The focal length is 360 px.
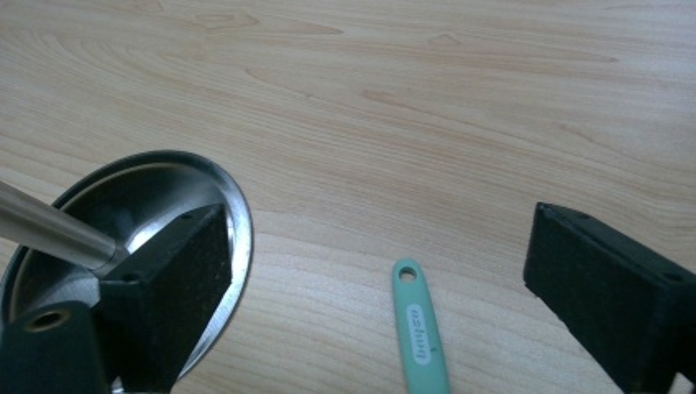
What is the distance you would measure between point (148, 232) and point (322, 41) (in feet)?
0.57

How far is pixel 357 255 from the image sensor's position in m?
0.18

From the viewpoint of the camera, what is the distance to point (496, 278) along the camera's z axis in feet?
0.54

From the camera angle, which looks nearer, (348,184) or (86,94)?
(348,184)

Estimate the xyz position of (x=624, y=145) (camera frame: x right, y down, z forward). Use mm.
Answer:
(146, -27, 186)

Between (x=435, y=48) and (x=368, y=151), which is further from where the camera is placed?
(x=435, y=48)

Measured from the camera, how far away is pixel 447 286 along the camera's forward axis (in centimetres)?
16.7

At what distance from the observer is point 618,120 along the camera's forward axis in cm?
19.3

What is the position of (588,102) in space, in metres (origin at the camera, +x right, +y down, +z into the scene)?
(0.137, -0.053, 0.201)

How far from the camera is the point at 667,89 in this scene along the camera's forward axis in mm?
198

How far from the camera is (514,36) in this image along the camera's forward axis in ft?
0.76

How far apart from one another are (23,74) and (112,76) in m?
0.09

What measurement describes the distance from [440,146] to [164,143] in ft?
0.58

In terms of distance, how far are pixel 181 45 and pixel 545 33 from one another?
0.27m

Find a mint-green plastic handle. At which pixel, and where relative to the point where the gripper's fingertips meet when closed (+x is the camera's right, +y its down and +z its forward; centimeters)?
[421,334], offset (2.3, 5.2, 4.0)

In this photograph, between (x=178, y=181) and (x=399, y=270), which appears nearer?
(x=399, y=270)

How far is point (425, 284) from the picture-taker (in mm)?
165

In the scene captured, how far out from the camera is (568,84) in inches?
8.23
